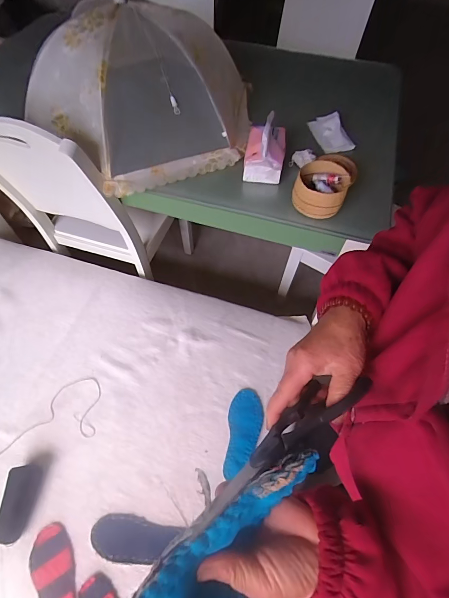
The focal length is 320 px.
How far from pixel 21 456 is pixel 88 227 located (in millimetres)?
694

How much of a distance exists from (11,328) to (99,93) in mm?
707

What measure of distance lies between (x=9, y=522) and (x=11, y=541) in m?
0.038

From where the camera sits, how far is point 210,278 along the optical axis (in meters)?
1.637

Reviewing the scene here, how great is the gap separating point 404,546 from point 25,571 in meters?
0.781

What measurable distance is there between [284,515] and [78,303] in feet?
2.987

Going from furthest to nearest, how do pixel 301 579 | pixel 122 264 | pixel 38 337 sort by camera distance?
pixel 122 264 > pixel 38 337 > pixel 301 579

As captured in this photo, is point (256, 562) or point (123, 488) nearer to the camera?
point (256, 562)

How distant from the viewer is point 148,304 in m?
1.025

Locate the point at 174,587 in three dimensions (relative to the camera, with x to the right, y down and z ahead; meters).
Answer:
(-0.034, 0.200, 0.224)

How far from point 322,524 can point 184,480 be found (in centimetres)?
58.2

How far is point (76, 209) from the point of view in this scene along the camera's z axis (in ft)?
3.224

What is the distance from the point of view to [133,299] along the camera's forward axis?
1036mm

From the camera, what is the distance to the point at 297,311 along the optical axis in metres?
1.507

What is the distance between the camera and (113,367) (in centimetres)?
90.1

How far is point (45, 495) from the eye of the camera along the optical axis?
0.740 meters

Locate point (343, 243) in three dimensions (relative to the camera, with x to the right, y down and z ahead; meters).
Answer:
(0.270, -0.126, 0.729)

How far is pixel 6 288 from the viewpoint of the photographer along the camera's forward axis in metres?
1.059

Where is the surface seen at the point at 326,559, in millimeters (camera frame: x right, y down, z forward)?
(78, 199, 246)

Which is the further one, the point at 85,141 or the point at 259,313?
the point at 259,313

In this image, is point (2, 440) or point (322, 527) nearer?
point (322, 527)

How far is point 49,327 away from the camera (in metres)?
0.965

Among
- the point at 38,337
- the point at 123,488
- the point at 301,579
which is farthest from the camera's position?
the point at 38,337
